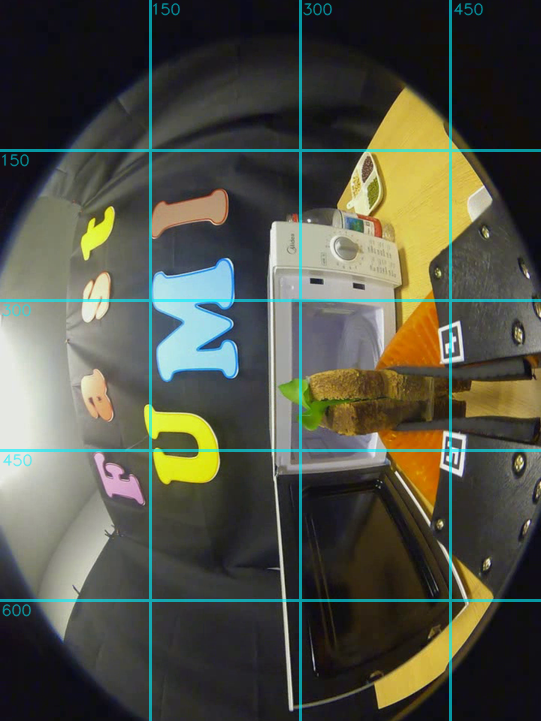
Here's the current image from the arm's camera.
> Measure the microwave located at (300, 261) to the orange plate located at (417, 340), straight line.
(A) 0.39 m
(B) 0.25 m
B
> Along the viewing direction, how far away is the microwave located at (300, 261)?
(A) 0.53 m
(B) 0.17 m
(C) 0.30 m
C
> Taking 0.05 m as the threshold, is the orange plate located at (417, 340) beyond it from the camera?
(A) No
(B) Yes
B
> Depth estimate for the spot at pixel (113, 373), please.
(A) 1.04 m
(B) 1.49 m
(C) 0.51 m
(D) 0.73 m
D
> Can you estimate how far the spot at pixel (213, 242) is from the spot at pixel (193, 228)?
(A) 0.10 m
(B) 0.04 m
A
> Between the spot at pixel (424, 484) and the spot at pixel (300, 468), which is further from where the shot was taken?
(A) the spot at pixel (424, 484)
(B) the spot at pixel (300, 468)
B
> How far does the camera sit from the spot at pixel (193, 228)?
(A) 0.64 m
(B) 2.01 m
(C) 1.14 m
A
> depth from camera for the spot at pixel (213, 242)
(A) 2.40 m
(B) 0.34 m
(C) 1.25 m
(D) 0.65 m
D
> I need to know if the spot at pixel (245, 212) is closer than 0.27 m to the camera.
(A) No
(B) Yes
A
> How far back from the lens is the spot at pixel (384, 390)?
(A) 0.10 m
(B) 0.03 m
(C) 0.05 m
A
